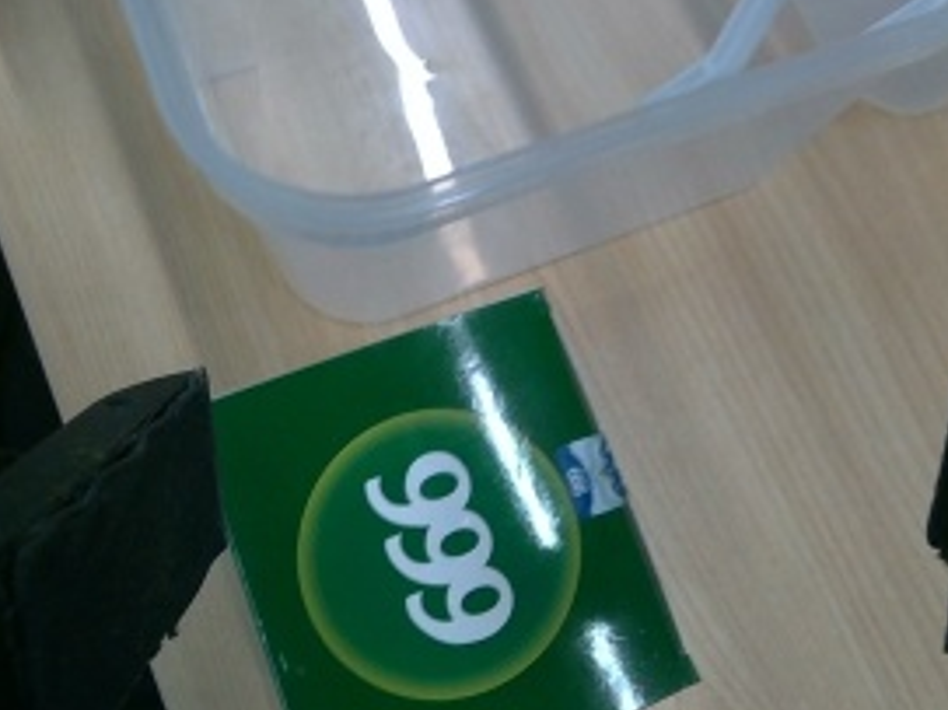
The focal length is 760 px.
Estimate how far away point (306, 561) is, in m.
0.142
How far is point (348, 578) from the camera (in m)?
0.142
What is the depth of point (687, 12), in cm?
27.3
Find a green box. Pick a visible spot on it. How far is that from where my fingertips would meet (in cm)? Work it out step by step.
Where the fingertips would meet: at (566, 393), depth ~ 11.2 cm
Green box: at (467, 631), depth ~ 14.2 cm
Forward = object depth - fingertip depth = 14.2 - 11.2 = 3.0 cm
Right of the fingertips ~ -1.6 cm
Down from the fingertips ~ 4.6 cm
Total distance = sqrt(forward**2 + right**2 + down**2) = sqrt(3.0**2 + (-1.6)**2 + 4.6**2) = 5.7 cm
